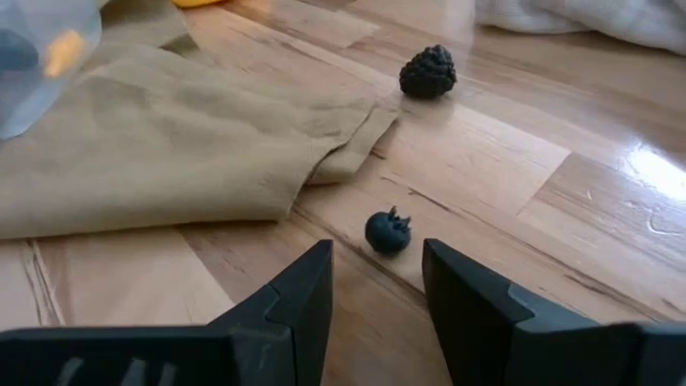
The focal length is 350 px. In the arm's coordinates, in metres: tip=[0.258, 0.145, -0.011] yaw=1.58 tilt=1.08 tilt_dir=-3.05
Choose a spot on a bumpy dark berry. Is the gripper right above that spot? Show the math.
Bumpy dark berry: pixel (427, 73)
Spot straight below the gripper: (384, 260)
Gap right in the image ≈ 0.026 m
Gap up in the image ≈ 0.092 m
Image right, in the arm's axes = (cos(yaw), sin(yaw)) = (cos(1.58), sin(1.58)) = (-0.009, 1.000)
Image up, in the arm's axes = (-sin(yaw), cos(yaw)) = (-1.000, -0.009)
Move = gap right * image right + gap up * image up = 0.026 * (-0.009, 1.000) + 0.092 * (-1.000, -0.009) = (-0.092, 0.025) m
Target = tip + move = (0.258, 0.145) + (-0.092, 0.025) = (0.166, 0.170) m
Distance to move = sqrt((-0.092)^2 + 0.025^2) = 0.095 m
Lined up (within 0.02 m)? 0.095 >= 0.02, so no
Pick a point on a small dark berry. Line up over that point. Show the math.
Small dark berry: pixel (387, 228)
Spot straight below the gripper: (384, 260)
Gap right in the image ≈ 0.002 m
Gap up in the image ≈ 0.007 m
Image right, in the arm's axes = (cos(yaw), sin(yaw)) = (cos(1.58), sin(1.58)) = (-0.009, 1.000)
Image up, in the arm's axes = (-sin(yaw), cos(yaw)) = (-1.000, -0.009)
Move = gap right * image right + gap up * image up = 0.002 * (-0.009, 1.000) + 0.007 * (-1.000, -0.009) = (-0.007, 0.002) m
Target = tip + move = (0.258, 0.145) + (-0.007, 0.002) = (0.251, 0.147) m
Distance to move = sqrt((-0.007)^2 + 0.002^2) = 0.007 m
Lined up to begin with (within 0.02 m)? 0.007 < 0.02, so yes
